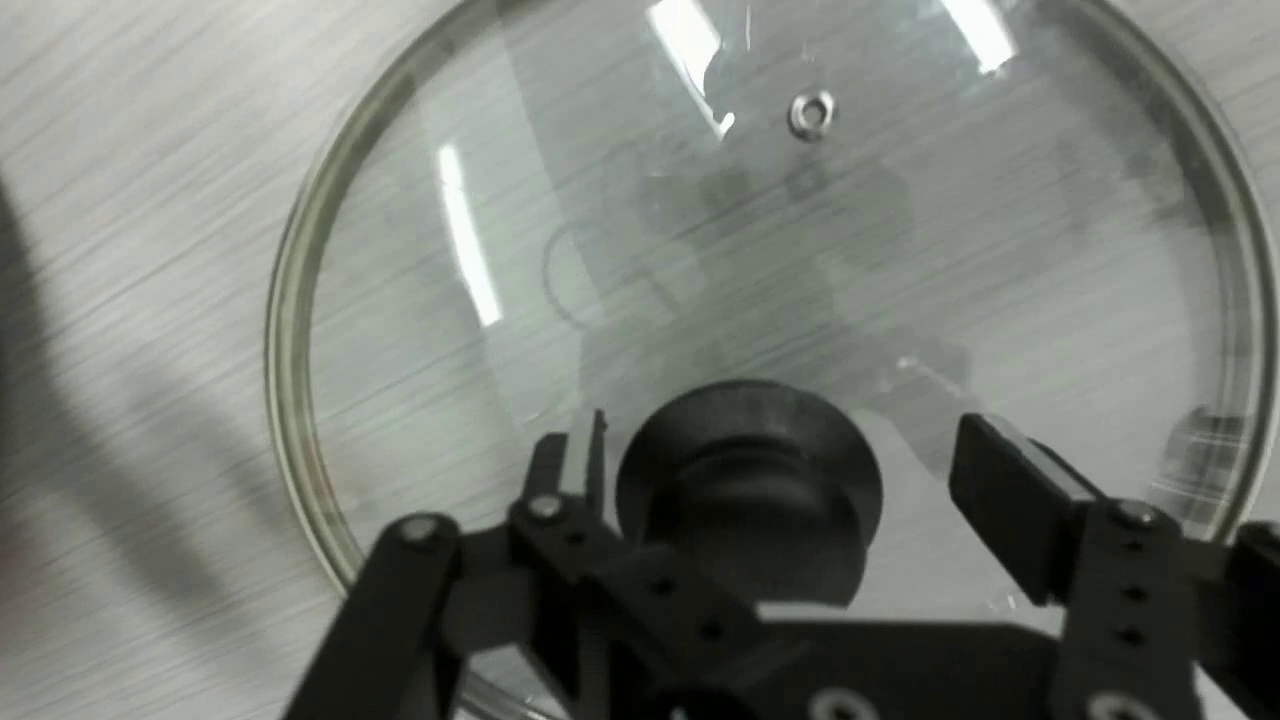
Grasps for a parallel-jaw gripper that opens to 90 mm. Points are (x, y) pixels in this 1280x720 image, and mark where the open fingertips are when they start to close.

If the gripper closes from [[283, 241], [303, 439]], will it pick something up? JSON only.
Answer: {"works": false, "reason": "too_narrow"}

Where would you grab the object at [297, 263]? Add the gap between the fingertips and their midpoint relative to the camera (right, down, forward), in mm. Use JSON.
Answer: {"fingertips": [[239, 363], [348, 378]], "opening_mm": 31, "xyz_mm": [-97, 2, 204]}

